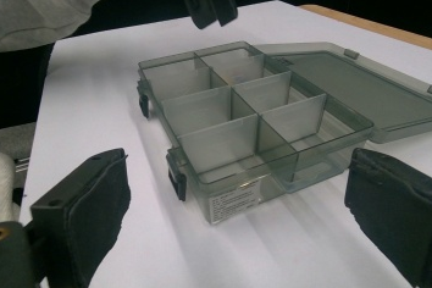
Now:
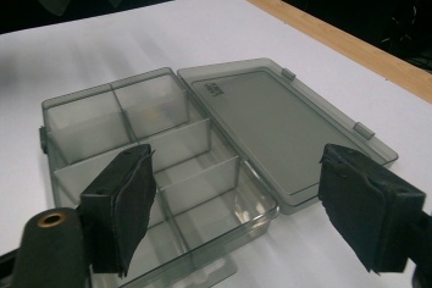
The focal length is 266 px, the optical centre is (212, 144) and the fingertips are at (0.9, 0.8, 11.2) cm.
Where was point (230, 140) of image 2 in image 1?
[310, 88]
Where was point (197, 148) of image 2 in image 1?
[276, 96]
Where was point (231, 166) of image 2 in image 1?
[318, 103]
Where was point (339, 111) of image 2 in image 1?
[411, 78]
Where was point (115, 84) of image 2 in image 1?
[199, 53]
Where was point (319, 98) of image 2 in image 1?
[386, 69]
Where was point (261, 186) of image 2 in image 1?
[352, 114]
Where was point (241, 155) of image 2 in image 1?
[327, 94]
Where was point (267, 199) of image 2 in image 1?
[360, 122]
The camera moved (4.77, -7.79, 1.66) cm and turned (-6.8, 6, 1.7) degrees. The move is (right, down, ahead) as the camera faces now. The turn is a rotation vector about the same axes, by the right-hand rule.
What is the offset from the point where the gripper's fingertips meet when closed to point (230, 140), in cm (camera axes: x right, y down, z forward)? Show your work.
In image 1: (310, 88)
Lens distortion: small
Without the rotation = (310, 88) rotated by (6.8, -6, -1.7) degrees = (280, 54)
Parallax in y = 54 - 140 = -86 px
Pixels from centre = 54 - 144 = -90 px
Depth = (focal length × move down - pixels from centre × move ahead) / parallax = (266 × (-7.79) - (-90) × 1.66) / (-86) = (-2072.14 - (-149.4)) / (-86) = -1922.74 / (-86) = 22.4 cm
Right of the camera = (x - centre x) × depth / focal length = (230 - 212) × 22.4 / 266 = 1.5 cm
Down from the camera = (y - centre y) × depth / focal length = (140 - 144) × 22.4 / 266 = -0.3 cm
From the fingertips = (right, down, depth) - fingertips = (1.5, -0.3, 22.4) - (0.9, 0.8, 11.2) = (0.6, -1.1, 11.2) cm
Between the fingers? no
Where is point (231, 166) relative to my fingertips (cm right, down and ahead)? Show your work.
In image 1: (318, 103)
Lens distortion: small
Without the rotation = (318, 103) rotated by (6.8, -6, -1.7) degrees = (287, 69)
Parallax in y = 69 - 166 = -97 px
Pixels from centre = 69 - 144 = -75 px
Depth = (focal length × move down - pixels from centre × move ahead) / parallax = (266 × (-7.79) - (-75) × 1.66) / (-97) = (-2072.14 - (-124.5)) / (-97) = -1947.64 / (-97) = 20.1 cm
Right of the camera = (x - centre x) × depth / focal length = (231 - 212) × 20.1 / 266 = 1.4 cm
Down from the camera = (y - centre y) × depth / focal length = (166 - 144) × 20.1 / 266 = 1.7 cm
From the fingertips = (right, down, depth) - fingertips = (1.4, 1.7, 20.1) - (0.9, 0.8, 11.2) = (0.5, 0.9, 8.9) cm
Between the fingers? no
